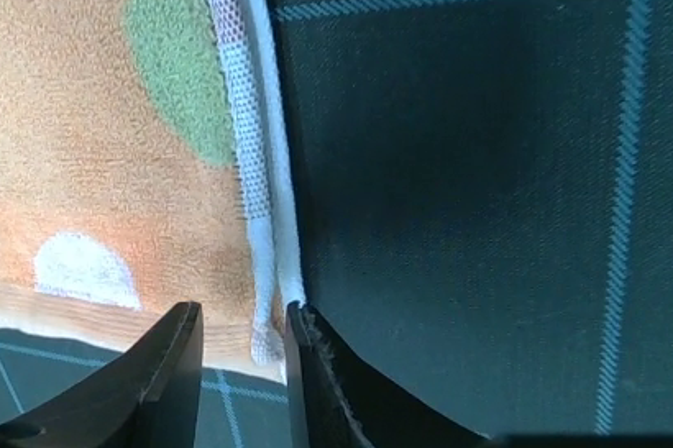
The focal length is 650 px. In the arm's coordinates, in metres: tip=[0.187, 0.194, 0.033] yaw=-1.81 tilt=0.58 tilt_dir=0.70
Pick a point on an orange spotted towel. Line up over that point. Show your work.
Orange spotted towel: at (5, 117)
Going straight down, the gripper lands at: (265, 294)
Offset right in the picture: about -0.078 m
Offset up in the picture: about 0.032 m
Picture right, in the arm's axes = (cos(yaw), sin(yaw)) = (cos(-1.81), sin(-1.81)) = (-0.237, -0.972)
Picture up, in the arm's axes = (-sin(yaw), cos(yaw)) = (0.972, -0.237)
Move = offset right * picture right + offset up * picture up = -0.078 * (-0.237, -0.972) + 0.032 * (0.972, -0.237) = (0.050, 0.068) m
New position = tip + move = (0.187, 0.194) + (0.050, 0.068) = (0.237, 0.262) m
Distance to move = sqrt(0.050^2 + 0.068^2) = 0.084 m
Already lined up (within 0.02 m)? 0.084 >= 0.02, so no
